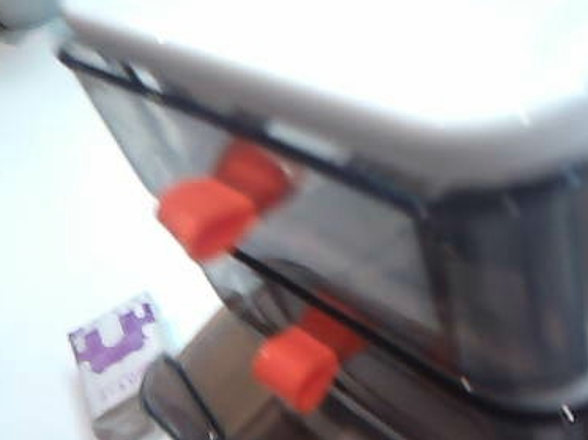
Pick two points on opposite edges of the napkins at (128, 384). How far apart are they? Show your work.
True size ≈ 7.4 cm
Endpoints: (109, 310), (142, 437)
Size in the image = √((142 − 109)² + (437 − 310)²) = 131 px
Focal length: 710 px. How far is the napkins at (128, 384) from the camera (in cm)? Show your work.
Depth = focal length × true size / size in the image = 710 × 7.4 / 131 = 40.1 cm
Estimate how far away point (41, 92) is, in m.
0.762
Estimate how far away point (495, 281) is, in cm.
10.3
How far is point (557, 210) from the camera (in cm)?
9.3
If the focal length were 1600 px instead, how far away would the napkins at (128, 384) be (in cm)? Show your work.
Depth = focal length × true size / size in the image = 1600 × 7.4 / 131 = 90.4 cm
